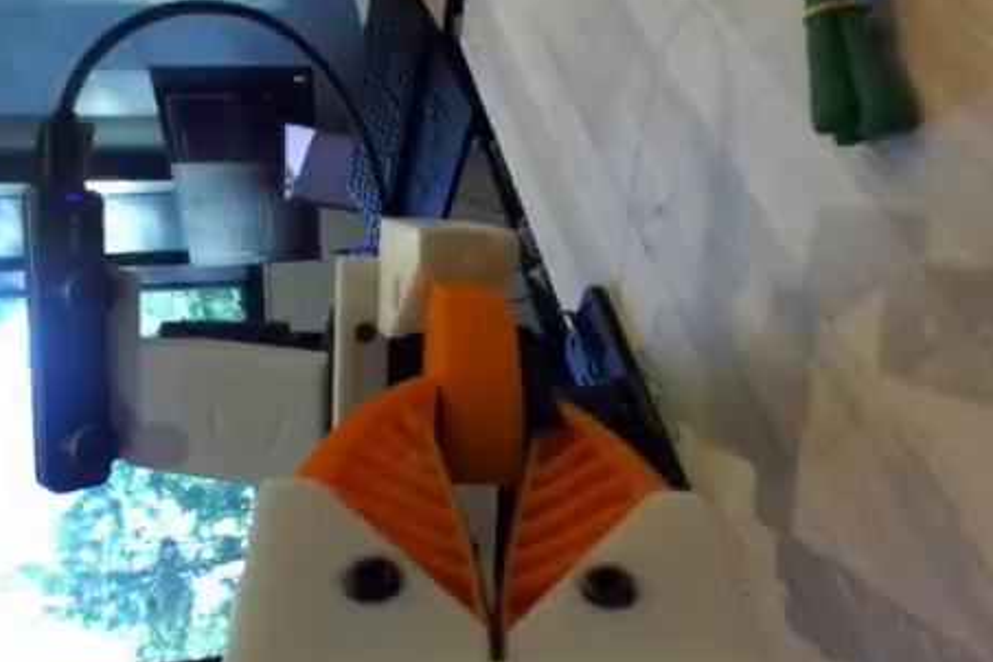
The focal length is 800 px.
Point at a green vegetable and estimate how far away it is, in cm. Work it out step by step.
Location: (858, 71)
Edges: (808, 66), (895, 58)
Span in the image = √((895 - 808)² + (66 - 58)²) = 87 px
Actual span ≈ 2.8 cm
Distance = focal length × actual span / span in the image = 800 × 2.8 / 87 = 25.7 cm
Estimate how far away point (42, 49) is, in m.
2.881
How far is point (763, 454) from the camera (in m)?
0.369
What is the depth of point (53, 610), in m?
3.165
